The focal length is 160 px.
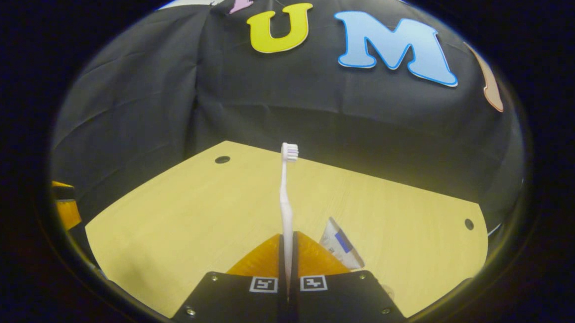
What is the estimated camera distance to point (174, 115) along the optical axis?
703mm

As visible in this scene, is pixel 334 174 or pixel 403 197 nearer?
pixel 403 197

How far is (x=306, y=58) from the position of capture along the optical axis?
45.4cm

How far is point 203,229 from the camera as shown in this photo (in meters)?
0.28

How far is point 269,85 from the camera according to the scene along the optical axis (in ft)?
1.86

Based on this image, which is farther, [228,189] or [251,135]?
[251,135]

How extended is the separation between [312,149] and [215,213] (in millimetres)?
408

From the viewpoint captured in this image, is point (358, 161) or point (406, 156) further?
point (358, 161)

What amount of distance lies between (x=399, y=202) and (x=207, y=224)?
48.5cm

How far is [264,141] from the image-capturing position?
670 mm

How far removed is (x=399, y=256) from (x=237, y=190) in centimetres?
43.3

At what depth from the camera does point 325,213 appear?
33.0 cm

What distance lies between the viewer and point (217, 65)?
670mm

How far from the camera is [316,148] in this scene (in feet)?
1.87

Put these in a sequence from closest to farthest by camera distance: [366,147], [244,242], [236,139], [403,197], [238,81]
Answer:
[244,242] → [403,197] → [366,147] → [238,81] → [236,139]

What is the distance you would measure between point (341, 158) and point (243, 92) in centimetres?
52.8

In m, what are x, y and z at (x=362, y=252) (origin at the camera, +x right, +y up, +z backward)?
(0.141, -0.193, -0.229)

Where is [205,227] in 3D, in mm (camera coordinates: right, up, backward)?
(-180, -160, -286)

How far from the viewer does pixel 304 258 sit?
0.09 meters

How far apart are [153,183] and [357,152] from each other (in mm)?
737

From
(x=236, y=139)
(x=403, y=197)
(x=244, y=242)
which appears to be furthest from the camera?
(x=236, y=139)

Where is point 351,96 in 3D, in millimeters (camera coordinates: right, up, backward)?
(197, 234, -433)

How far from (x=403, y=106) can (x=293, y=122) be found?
1.274 ft
